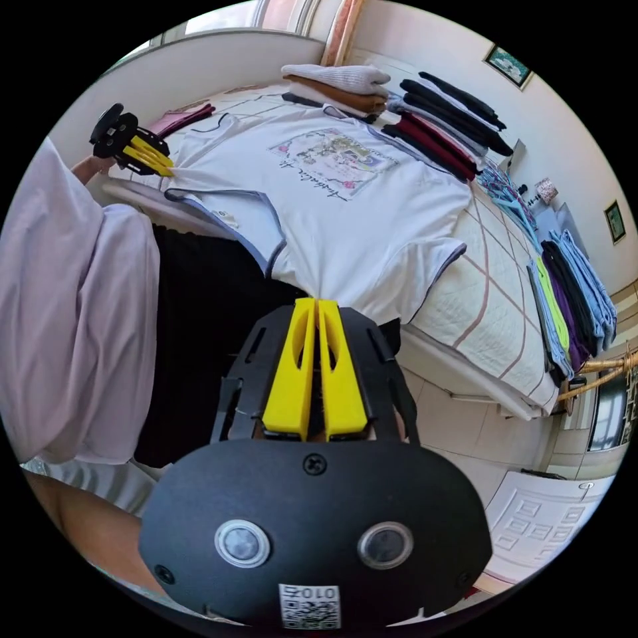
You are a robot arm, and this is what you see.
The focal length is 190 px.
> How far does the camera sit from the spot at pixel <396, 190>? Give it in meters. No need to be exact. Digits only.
0.26
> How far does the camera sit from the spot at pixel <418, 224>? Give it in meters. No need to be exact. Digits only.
0.26
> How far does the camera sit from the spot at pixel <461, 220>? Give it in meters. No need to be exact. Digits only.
0.30
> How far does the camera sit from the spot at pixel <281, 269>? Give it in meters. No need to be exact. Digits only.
0.23
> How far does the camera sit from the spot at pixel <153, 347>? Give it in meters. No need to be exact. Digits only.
0.16
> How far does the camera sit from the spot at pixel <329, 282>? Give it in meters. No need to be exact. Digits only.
0.23
